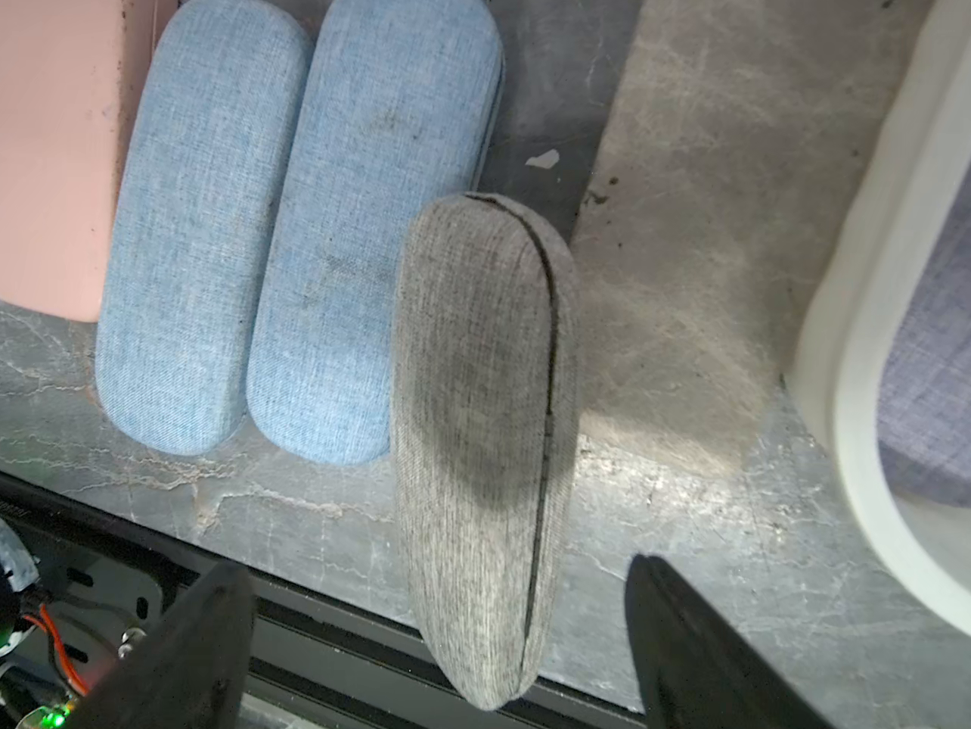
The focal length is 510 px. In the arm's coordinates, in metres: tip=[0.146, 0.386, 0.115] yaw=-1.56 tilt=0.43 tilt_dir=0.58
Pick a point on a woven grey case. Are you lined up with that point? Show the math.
Woven grey case: pixel (486, 402)
Going straight down, the gripper lands at: (476, 494)
Error right in the image ~ 0.002 m
Error up in the image ~ 0.024 m
Image right, in the arm's axes = (cos(yaw), sin(yaw)) = (cos(-1.56), sin(-1.56)) = (0.011, -1.000)
Image up, in the arm's axes = (-sin(yaw), cos(yaw)) = (1.000, 0.011)
Move = error right * image right + error up * image up = 0.002 * (0.011, -1.000) + 0.024 * (1.000, 0.011) = (0.024, -0.002) m
Goal = tip + move = (0.146, 0.386) + (0.024, -0.002) = (0.170, 0.384) m
Length of the move = sqrt(0.024**2 + (-0.002)**2) = 0.024 m
Lined up (within 0.02 m)? 0.024 >= 0.02, so no
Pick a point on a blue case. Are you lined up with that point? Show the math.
Blue case: pixel (405, 74)
Going straight down, the gripper lands at: (476, 494)
Error right in the image ~ -0.029 m
Error up in the image ~ 0.105 m
Image right, in the arm's axes = (cos(yaw), sin(yaw)) = (cos(-1.56), sin(-1.56)) = (0.011, -1.000)
Image up, in the arm's axes = (-sin(yaw), cos(yaw)) = (1.000, 0.011)
Move = error right * image right + error up * image up = -0.029 * (0.011, -1.000) + 0.105 * (1.000, 0.011) = (0.105, 0.030) m
Goal = tip + move = (0.146, 0.386) + (0.105, 0.030) = (0.251, 0.416) m
Length of the move = sqrt(0.105**2 + 0.030**2) = 0.109 m
Lined up (within 0.02 m)? 0.109 >= 0.02, so no
